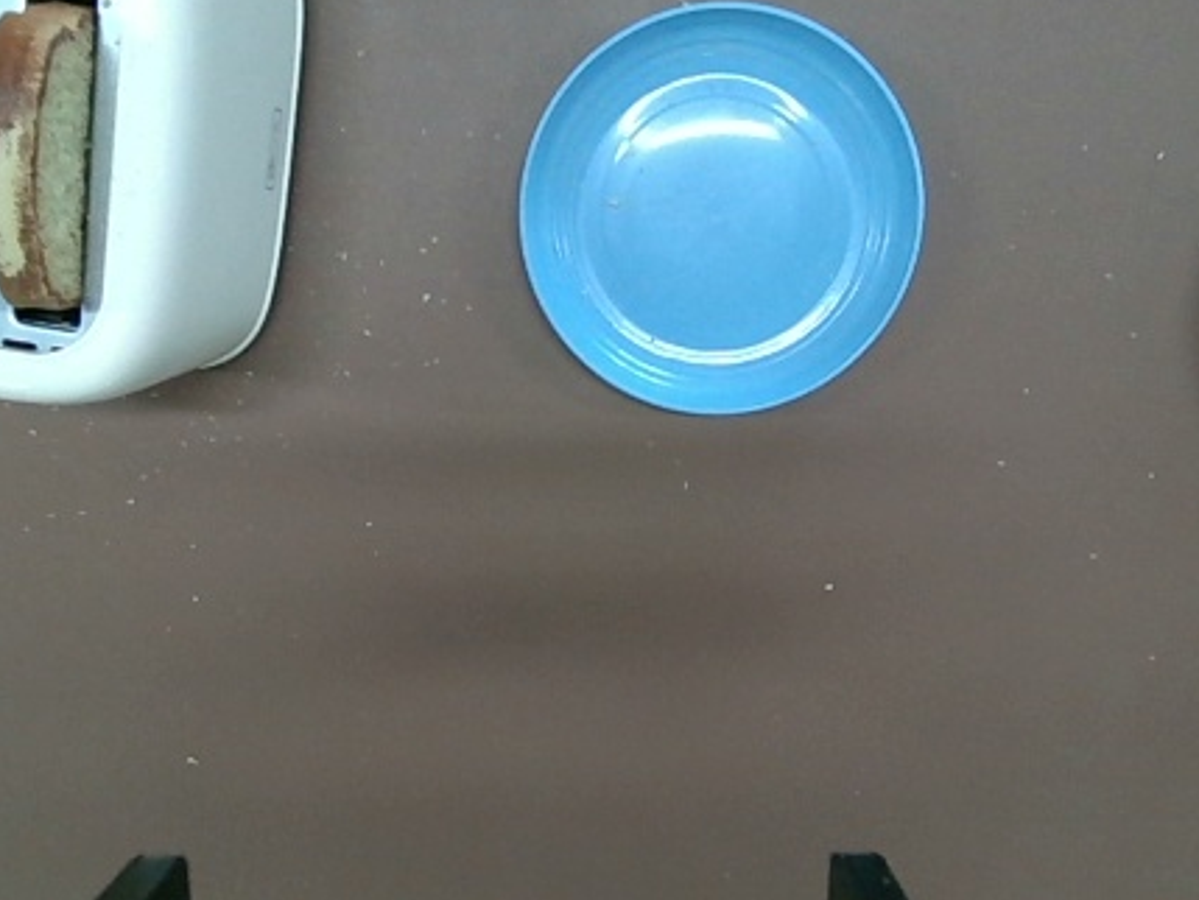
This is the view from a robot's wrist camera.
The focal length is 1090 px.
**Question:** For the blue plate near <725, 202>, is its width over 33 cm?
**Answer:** nope

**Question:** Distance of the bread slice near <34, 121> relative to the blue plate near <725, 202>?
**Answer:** about 31.9 cm

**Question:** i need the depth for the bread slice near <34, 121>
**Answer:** about 35.1 cm

